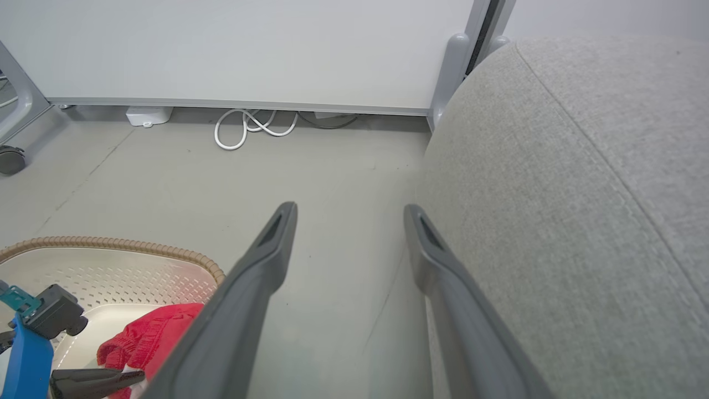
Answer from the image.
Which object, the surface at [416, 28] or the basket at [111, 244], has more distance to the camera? The surface at [416, 28].
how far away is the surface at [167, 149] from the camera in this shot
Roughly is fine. 618mm.
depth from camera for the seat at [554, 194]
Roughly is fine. 145mm.
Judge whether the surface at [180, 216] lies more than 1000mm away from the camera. Nope.
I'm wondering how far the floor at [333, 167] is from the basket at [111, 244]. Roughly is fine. 406mm.
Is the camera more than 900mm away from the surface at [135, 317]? Nope.
